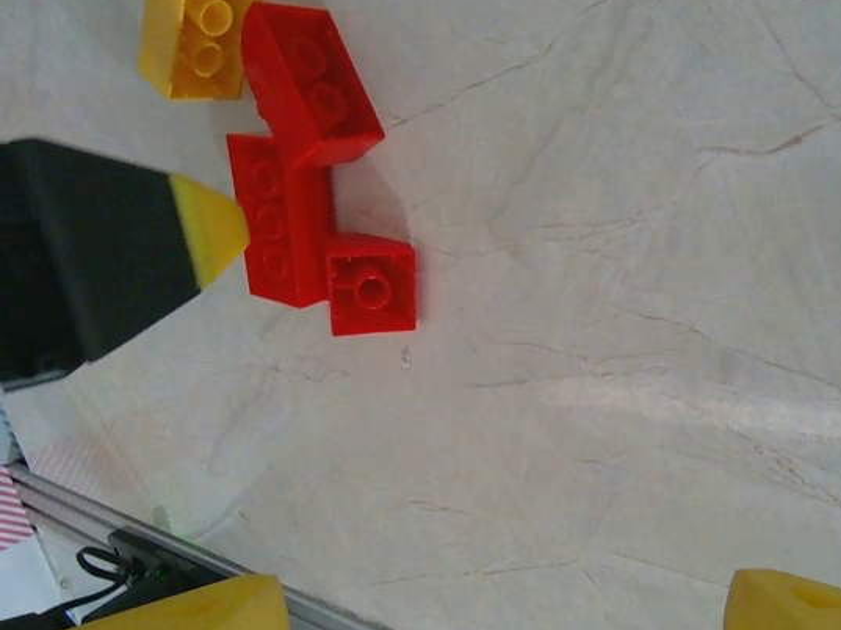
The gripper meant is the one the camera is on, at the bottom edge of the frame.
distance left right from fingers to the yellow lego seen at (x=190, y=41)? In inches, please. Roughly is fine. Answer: About 4 in left.
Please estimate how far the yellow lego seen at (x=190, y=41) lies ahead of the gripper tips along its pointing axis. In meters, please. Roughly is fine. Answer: 0.18 m forward.
